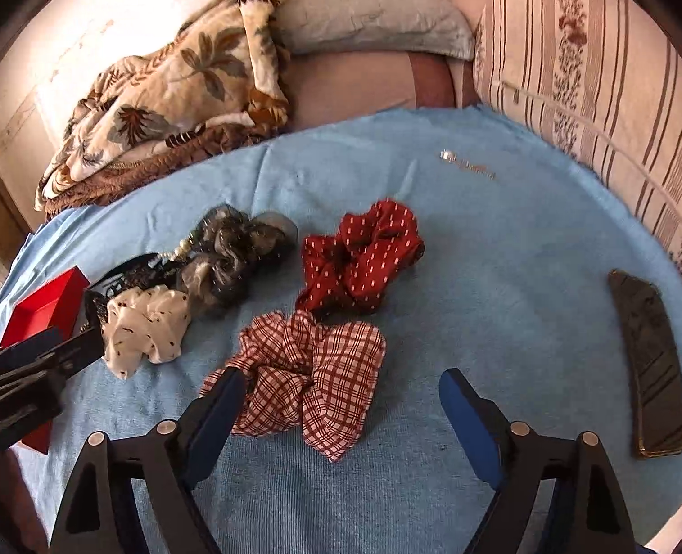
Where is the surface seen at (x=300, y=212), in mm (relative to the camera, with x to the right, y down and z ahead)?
(-40, -64, 267)

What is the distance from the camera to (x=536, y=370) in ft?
0.418

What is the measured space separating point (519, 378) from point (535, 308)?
0.183 feet

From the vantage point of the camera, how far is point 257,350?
13.3cm

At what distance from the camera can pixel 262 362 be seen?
0.130 meters

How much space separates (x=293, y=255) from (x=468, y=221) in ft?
0.506

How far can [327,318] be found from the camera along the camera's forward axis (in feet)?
0.579

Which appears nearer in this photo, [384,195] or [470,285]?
[470,285]

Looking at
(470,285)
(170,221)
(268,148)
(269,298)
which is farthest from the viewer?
(268,148)

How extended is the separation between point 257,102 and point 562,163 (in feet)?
1.716

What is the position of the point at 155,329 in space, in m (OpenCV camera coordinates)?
(-0.124, 0.033, 0.152)

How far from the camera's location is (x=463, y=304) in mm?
168

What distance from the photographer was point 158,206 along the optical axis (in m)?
0.351

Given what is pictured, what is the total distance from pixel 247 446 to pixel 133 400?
10.9 centimetres

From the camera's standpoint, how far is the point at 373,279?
6.09 inches

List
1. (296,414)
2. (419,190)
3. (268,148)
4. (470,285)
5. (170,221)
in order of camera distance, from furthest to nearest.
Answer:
(268,148)
(170,221)
(419,190)
(470,285)
(296,414)

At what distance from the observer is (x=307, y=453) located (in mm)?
121

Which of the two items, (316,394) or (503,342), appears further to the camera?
(503,342)

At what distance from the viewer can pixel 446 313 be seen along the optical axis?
0.544ft

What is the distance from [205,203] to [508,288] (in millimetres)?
346

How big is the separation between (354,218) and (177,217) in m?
0.260

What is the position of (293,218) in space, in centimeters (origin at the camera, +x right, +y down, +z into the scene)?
(-4.6, -5.8, 26.2)
